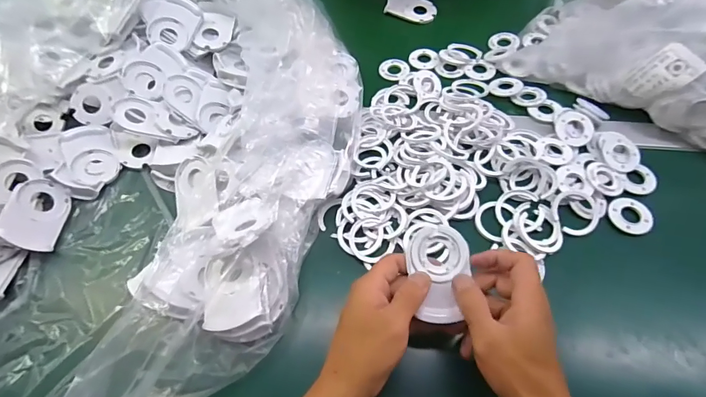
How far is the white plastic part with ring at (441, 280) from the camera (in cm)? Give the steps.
Opposite edges: (435, 225), (442, 324)
Real size ≈ 8.9 cm
Size in pixels = sqrt((442 - 435)^2 + (324 - 225)^2) = 99 px
Focal length ≈ 390 px
Depth = focal length * real size / size in pixels = 390 * 8.9 / 99 = 35.1 cm
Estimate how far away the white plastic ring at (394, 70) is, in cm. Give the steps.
Opposite edges: (378, 70), (410, 70)
Real size ≈ 4.8 cm
Size in pixels = 410 - 378 = 32 px
Depth = focal length * real size / size in pixels = 390 * 4.8 / 32 = 58.5 cm
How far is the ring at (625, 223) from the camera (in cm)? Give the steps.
Opposite edges: (607, 216), (653, 216)
Real size ≈ 5.0 cm
Size in pixels = 653 - 607 = 46 px
Depth = focal length * real size / size in pixels = 390 * 5.0 / 46 = 42.4 cm
